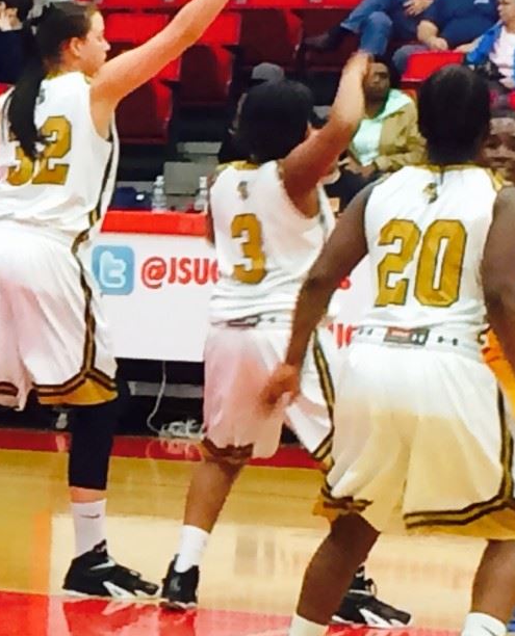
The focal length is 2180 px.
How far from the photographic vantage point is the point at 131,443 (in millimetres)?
11940

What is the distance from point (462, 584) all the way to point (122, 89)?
6.95 feet

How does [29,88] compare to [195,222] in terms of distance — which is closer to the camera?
[29,88]

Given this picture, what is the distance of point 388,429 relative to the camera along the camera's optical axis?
5095 millimetres

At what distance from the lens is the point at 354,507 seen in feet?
16.9

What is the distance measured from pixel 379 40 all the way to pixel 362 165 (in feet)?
9.19

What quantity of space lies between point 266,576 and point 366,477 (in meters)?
2.50

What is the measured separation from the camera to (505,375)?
5.84 meters

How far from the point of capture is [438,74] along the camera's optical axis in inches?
204

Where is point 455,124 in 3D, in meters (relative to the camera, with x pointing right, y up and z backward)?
(0.47, 0.46, -5.22)

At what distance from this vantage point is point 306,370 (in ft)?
21.9

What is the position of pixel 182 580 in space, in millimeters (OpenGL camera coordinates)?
(-231, -811, -6739)

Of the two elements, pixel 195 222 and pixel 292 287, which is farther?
pixel 195 222

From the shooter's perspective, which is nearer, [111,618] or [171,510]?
[111,618]

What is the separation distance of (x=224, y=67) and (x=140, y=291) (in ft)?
11.0

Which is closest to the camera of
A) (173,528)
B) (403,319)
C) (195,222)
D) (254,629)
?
(403,319)

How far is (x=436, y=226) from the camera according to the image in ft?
16.8

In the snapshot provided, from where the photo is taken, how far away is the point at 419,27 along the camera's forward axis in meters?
14.1

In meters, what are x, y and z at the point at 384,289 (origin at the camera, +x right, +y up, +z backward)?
(0.30, 0.07, -5.20)

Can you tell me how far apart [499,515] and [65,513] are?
413cm

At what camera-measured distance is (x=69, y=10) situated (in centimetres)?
696

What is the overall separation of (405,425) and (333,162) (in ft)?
4.91

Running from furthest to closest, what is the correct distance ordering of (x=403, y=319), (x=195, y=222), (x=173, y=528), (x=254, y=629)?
1. (x=195, y=222)
2. (x=173, y=528)
3. (x=254, y=629)
4. (x=403, y=319)
